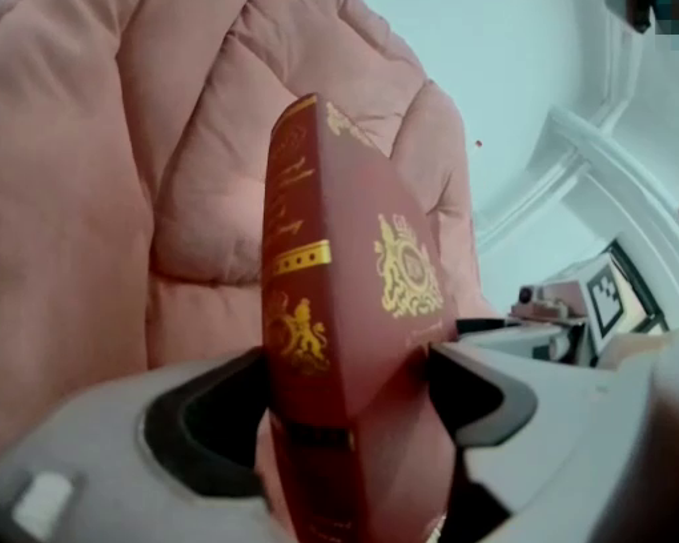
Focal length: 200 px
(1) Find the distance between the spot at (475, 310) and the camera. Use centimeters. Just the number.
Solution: 29.0
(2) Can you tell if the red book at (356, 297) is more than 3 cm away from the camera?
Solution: Yes.
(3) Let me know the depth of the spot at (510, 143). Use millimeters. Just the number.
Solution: 1148
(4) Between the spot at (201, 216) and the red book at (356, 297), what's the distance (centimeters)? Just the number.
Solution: 20.2
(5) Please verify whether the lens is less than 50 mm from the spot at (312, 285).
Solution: No.
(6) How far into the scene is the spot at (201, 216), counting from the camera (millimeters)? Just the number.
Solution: 185
